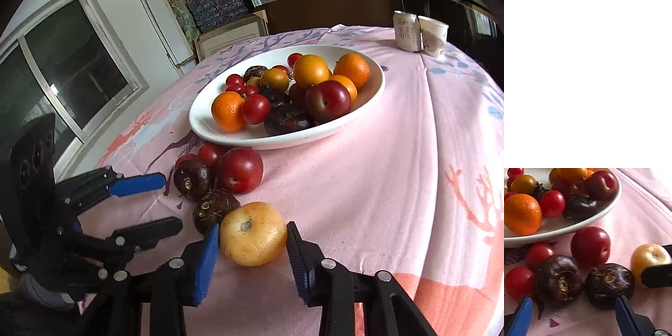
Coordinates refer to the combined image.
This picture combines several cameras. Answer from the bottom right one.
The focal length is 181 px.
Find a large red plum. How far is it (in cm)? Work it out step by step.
Location: (591, 245)
Endpoints: (571, 252), (610, 241)
Size in pixels = sqrt((610 - 571)^2 + (252 - 241)^2) = 41 px
Physical size: about 3.7 cm
Depth = focal length * physical size / size in pixels = 181 * 3.7 / 41 = 16.3 cm
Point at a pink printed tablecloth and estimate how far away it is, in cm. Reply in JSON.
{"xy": [649, 203], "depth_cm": 25.6}
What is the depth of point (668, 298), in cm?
14.7
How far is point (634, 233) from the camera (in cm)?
21.2
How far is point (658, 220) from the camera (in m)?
0.228
